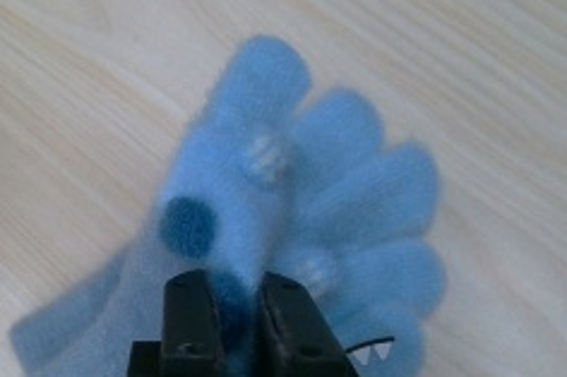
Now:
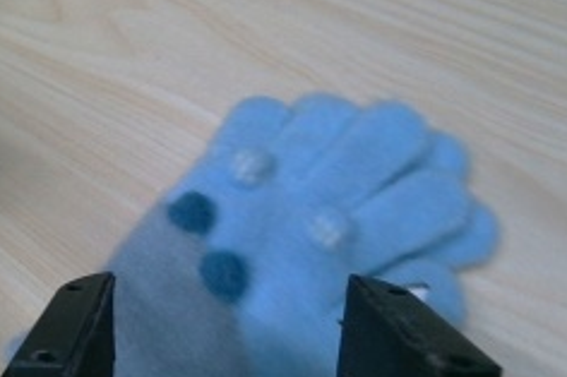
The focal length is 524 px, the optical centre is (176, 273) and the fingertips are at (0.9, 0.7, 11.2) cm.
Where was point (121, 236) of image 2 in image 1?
[94, 235]
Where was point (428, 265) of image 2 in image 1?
[396, 307]
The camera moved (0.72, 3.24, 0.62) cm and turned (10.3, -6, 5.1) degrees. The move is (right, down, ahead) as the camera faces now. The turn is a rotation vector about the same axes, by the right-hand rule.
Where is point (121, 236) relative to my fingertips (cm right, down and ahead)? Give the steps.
Match in image 1: (94, 235)
Lens distortion: small
Without the rotation = (94, 235) rotated by (-10.3, 6, -5.1) degrees = (151, 334)
Parallax in y = 334 - 236 = 98 px
Pixels from centre = 334 - 273 = 61 px
Depth = (focal length * move down - pixels from centre * move ahead) / parallax = (524 * 3.24 - 61 * 0.62) / 98 = (1697.76 - 37.82) / 98 = 1659.94 / 98 = 16.9 cm
Right of the camera = (x - centre x) * depth / focal length = (121 - 176) * 16.9 / 524 = -1.8 cm
Down from the camera = (y - centre y) * depth / focal length = (236 - 273) * 16.9 / 524 = -1.2 cm
From the fingertips = (right, down, depth) - fingertips = (-1.8, -1.2, 16.9) - (0.9, 0.7, 11.2) = (-2.7, -1.9, 5.7) cm
Between the fingers? no
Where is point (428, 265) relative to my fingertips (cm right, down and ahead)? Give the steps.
Match in image 1: (396, 307)
Lens distortion: small
Without the rotation = (396, 307) rotated by (-10.3, 6, -5.1) degrees = (477, 384)
Parallax in y = 384 - 265 = 119 px
Pixels from centre = 384 - 273 = 111 px
Depth = (focal length * move down - pixels from centre * move ahead) / parallax = (524 * 3.24 - 111 * 0.62) / 119 = (1697.76 - 68.82) / 119 = 1628.94 / 119 = 13.7 cm
Right of the camera = (x - centre x) * depth / focal length = (428 - 176) * 13.7 / 524 = 6.6 cm
Down from the camera = (y - centre y) * depth / focal length = (265 - 273) * 13.7 / 524 = -0.2 cm
From the fingertips = (right, down, depth) - fingertips = (6.6, -0.2, 13.7) - (0.9, 0.7, 11.2) = (5.7, -0.9, 2.5) cm
Between the fingers? no
